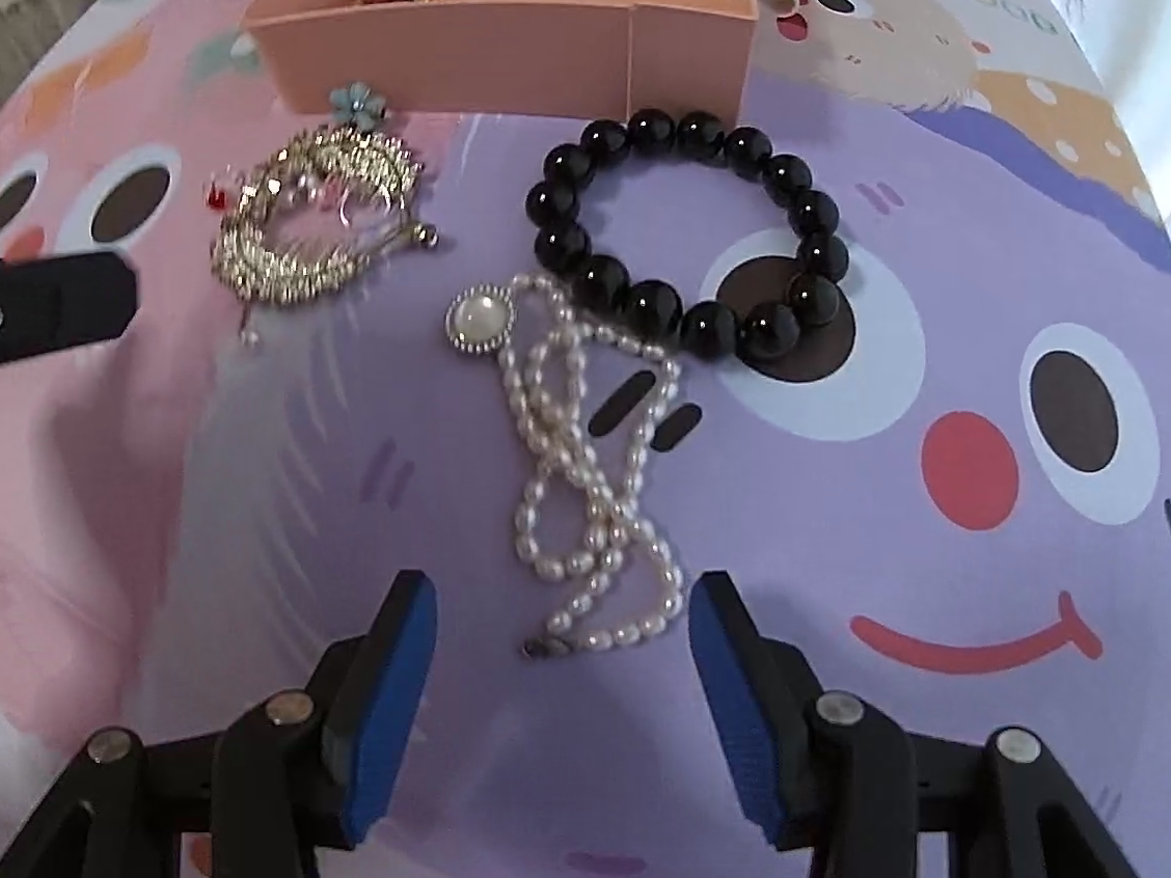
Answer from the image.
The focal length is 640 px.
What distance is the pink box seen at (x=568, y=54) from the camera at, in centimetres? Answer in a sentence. In this image, the depth of the pink box seen at (x=568, y=54) is roughly 17 centimetres.
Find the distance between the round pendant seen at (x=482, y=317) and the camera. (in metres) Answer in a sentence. Along the camera's viewing axis, the round pendant seen at (x=482, y=317) is 0.17 metres out.
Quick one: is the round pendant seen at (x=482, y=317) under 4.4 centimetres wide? yes
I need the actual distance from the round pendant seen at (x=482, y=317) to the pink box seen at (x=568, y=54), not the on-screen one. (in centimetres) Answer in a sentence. The Euclidean distance from the round pendant seen at (x=482, y=317) to the pink box seen at (x=568, y=54) measures 9 centimetres.
